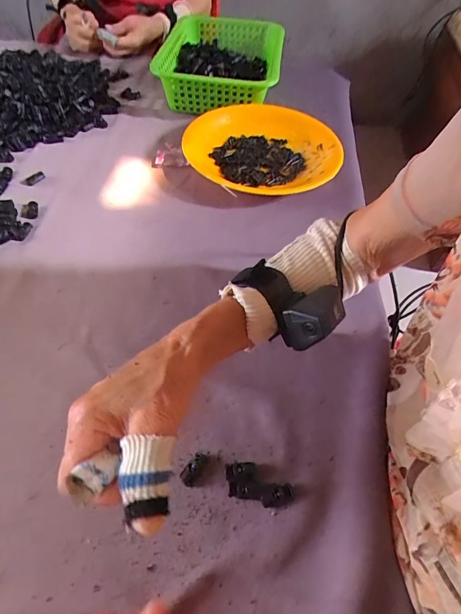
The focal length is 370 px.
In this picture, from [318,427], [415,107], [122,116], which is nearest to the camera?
[318,427]

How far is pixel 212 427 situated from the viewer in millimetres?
347

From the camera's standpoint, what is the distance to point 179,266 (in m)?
0.467

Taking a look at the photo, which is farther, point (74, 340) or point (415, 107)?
point (415, 107)

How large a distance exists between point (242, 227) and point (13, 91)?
0.459 meters

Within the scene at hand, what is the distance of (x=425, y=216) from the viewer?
26.5cm

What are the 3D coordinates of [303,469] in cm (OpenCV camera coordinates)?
(6.5, 14.6, 33.0)

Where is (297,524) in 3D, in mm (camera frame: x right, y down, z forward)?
(54, 177, 300)

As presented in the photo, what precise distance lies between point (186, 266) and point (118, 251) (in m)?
0.093

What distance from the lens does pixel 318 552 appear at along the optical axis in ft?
0.957

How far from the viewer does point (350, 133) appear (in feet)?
2.446

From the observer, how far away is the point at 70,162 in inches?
24.09

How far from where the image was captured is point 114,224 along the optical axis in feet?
1.666

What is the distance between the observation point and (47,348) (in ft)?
1.273

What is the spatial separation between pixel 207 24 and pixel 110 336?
2.541 feet

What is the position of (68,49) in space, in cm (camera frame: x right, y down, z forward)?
(-35.8, -56.8, 81.1)

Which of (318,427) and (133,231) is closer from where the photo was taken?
(318,427)

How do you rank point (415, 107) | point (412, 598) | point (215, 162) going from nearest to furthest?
point (412, 598) → point (215, 162) → point (415, 107)

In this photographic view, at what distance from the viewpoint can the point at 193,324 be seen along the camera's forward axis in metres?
0.262

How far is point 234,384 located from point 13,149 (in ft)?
1.741

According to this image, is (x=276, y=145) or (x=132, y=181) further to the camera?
(x=276, y=145)

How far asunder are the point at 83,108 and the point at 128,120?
7.8 cm

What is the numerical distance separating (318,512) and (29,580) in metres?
0.227
